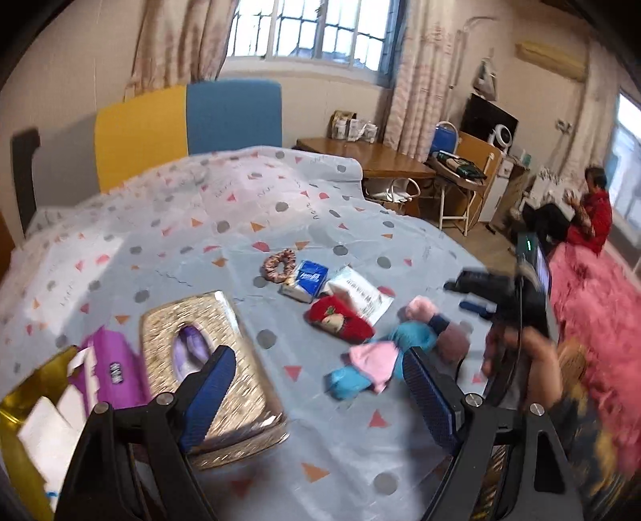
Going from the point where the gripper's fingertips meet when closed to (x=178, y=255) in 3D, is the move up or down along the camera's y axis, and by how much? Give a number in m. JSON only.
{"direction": "up", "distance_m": 0.086}

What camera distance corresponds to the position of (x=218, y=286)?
1.329 ft

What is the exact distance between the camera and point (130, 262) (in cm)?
42.1

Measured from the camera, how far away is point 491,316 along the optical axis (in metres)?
0.285

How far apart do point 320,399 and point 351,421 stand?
0.163ft

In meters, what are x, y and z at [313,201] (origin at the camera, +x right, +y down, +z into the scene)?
(-0.011, -0.197, 0.598)

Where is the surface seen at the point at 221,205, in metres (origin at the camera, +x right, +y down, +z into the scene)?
(-0.239, -0.182, 0.553)

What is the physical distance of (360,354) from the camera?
32.2cm

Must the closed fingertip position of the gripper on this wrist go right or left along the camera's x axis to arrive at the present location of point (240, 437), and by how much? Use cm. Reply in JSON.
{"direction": "left", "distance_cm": 6.4}

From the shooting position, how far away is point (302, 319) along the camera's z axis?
38.3 cm

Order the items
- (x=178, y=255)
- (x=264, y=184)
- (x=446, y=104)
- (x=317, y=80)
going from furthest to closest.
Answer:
1. (x=446, y=104)
2. (x=317, y=80)
3. (x=264, y=184)
4. (x=178, y=255)

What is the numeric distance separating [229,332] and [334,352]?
0.169 meters

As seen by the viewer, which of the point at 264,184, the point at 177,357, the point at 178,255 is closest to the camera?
the point at 177,357

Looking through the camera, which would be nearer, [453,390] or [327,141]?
[453,390]

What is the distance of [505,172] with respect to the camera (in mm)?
1501

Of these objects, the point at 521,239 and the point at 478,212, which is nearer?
the point at 521,239

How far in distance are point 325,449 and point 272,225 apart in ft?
1.453

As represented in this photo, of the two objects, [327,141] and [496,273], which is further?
[327,141]

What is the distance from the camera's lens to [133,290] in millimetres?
367

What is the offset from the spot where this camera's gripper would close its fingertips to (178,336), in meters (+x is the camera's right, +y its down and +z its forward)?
(-0.142, 0.023, 0.086)

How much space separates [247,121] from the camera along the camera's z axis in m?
0.780

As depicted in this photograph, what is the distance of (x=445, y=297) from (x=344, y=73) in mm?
1380

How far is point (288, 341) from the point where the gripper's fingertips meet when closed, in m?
0.230

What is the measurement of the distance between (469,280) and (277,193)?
18.55 inches

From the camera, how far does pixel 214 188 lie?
0.590 meters

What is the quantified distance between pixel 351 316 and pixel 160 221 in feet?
1.798

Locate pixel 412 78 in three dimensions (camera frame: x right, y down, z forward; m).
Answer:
(0.542, -1.161, 0.980)
